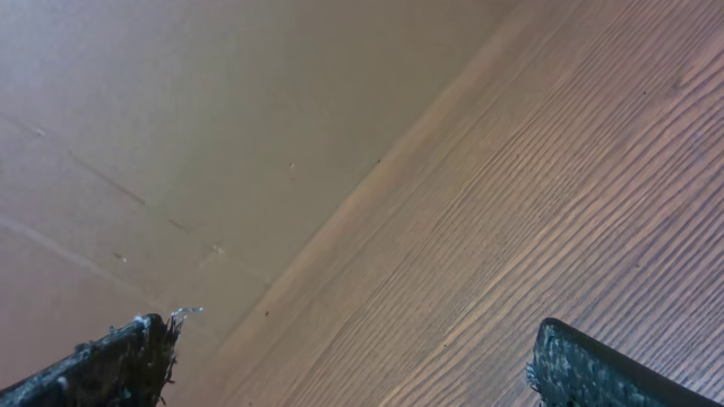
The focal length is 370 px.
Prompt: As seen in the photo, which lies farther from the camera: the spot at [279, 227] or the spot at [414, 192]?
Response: Looking at the spot at [279, 227] and the spot at [414, 192], the one further back is the spot at [279, 227].

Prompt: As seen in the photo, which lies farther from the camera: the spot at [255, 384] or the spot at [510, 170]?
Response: Looking at the spot at [255, 384] and the spot at [510, 170], the one further back is the spot at [255, 384].

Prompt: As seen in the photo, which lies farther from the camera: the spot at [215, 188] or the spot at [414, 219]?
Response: Looking at the spot at [215, 188] and the spot at [414, 219], the one further back is the spot at [215, 188].

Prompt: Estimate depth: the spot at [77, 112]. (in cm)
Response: The depth of the spot at [77, 112] is 52.1 centimeters.

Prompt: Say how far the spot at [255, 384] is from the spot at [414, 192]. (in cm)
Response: The distance from the spot at [255, 384] to the spot at [414, 192] is 33.2 centimeters.

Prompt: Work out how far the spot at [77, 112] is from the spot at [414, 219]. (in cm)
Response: The 3D distance between the spot at [77, 112] and the spot at [414, 219] comes to 50.0 centimeters.

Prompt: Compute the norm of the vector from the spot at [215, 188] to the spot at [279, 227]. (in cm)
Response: Measured in 3D, the distance from the spot at [215, 188] to the spot at [279, 227] is 12.5 centimeters.

